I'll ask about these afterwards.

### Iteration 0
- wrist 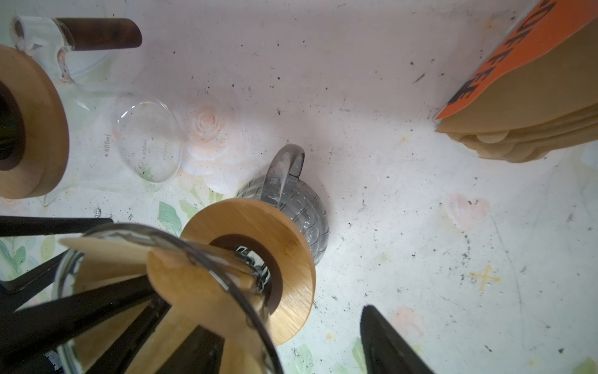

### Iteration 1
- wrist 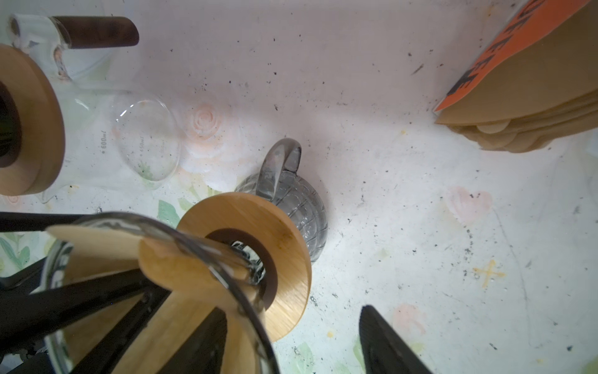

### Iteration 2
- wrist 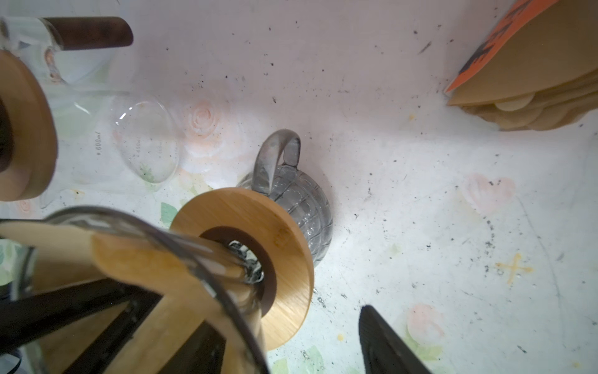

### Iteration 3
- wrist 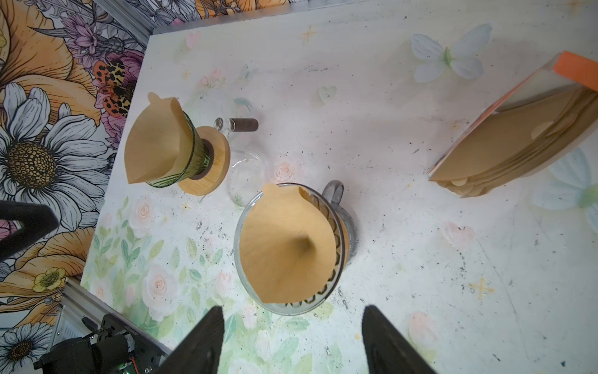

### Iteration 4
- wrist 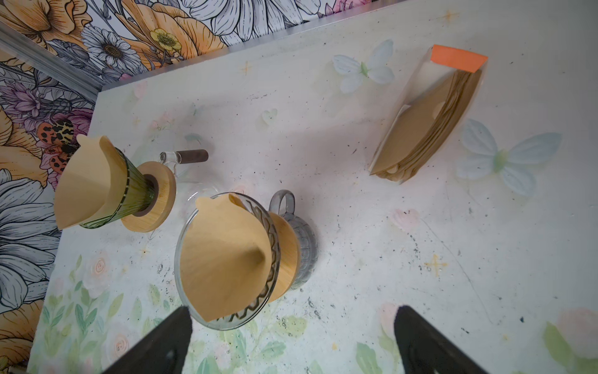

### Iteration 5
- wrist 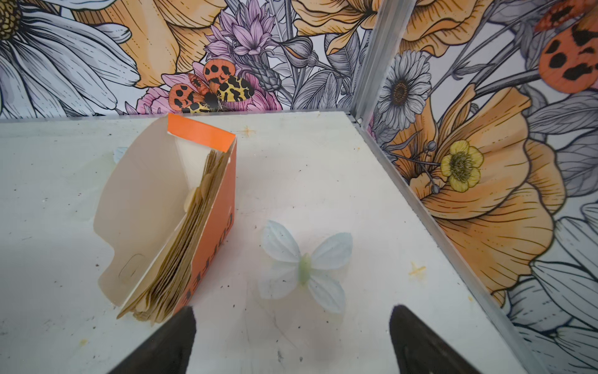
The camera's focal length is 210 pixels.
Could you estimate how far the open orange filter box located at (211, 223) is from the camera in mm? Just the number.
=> 151
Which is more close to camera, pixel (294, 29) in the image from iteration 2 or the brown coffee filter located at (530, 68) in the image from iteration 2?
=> brown coffee filter located at (530, 68) in the image from iteration 2
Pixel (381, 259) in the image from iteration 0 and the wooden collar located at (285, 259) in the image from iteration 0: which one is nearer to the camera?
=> wooden collar located at (285, 259) in the image from iteration 0
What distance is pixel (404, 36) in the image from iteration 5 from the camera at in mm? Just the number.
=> 358
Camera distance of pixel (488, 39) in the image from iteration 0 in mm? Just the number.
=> 175
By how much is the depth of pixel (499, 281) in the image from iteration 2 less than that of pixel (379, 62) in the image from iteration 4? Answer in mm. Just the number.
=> 177
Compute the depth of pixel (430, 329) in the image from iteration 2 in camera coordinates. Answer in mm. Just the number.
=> 210
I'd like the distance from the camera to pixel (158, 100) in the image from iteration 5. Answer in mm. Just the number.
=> 380
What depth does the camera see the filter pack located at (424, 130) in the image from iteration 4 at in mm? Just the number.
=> 248
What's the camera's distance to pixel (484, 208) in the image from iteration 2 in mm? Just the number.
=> 180
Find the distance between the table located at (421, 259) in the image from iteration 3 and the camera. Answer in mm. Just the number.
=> 298
